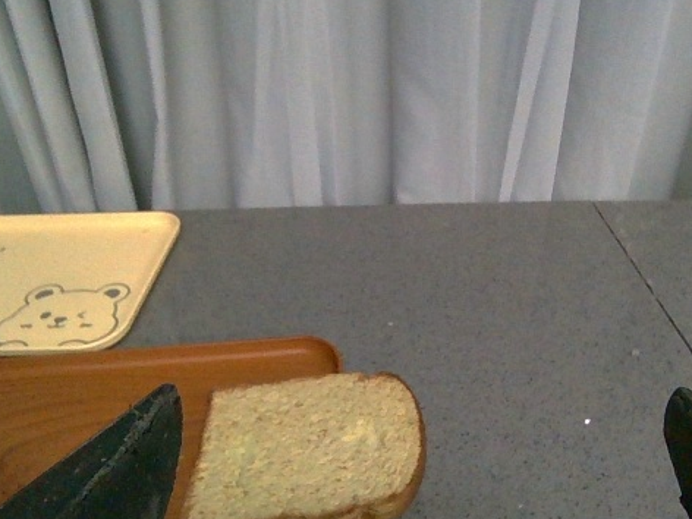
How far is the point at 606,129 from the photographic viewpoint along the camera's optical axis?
0.615 m

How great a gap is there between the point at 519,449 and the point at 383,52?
41.3 cm

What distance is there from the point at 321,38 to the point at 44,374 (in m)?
0.395

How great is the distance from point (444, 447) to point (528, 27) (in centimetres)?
39.7

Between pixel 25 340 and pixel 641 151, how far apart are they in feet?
2.123

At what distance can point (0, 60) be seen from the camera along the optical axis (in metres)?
0.597

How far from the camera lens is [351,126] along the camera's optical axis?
652mm

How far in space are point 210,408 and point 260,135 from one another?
1.062 ft

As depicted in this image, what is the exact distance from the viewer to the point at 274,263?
23.30 inches

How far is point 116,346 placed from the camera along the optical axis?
1.617 feet

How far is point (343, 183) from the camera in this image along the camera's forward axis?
0.682 meters

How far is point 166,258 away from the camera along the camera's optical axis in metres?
0.603

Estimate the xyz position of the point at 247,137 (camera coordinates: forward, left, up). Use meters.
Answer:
(0.633, 0.105, 0.131)

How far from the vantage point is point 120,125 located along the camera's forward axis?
0.654 m

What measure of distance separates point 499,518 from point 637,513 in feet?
0.276

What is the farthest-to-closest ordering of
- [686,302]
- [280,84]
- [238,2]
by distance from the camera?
[280,84] > [238,2] > [686,302]

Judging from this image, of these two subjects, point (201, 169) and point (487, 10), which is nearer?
point (487, 10)

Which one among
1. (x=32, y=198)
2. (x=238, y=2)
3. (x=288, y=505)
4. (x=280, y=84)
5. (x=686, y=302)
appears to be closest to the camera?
(x=288, y=505)

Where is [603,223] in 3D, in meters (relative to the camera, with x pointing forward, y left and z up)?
(0.637, -0.287, 0.040)

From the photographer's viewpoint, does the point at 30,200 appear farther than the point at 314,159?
Yes

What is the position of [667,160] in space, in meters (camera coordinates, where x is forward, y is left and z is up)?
(0.669, -0.379, 0.117)

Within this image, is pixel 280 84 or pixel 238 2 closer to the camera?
pixel 238 2

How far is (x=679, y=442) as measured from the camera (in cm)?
9.1
